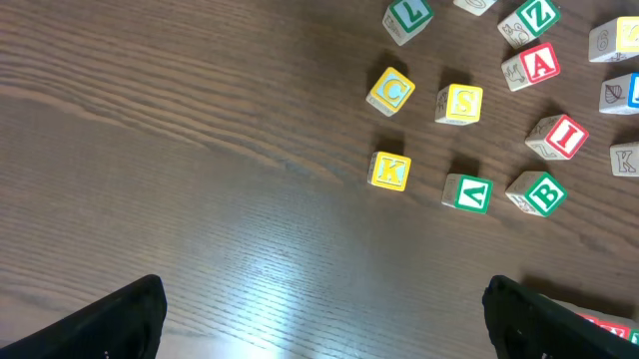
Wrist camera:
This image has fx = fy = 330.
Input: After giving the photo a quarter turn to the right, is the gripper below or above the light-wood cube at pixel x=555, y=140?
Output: above
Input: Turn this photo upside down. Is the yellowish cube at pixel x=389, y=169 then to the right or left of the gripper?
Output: left
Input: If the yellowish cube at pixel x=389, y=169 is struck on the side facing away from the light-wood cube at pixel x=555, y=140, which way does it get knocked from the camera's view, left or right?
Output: right
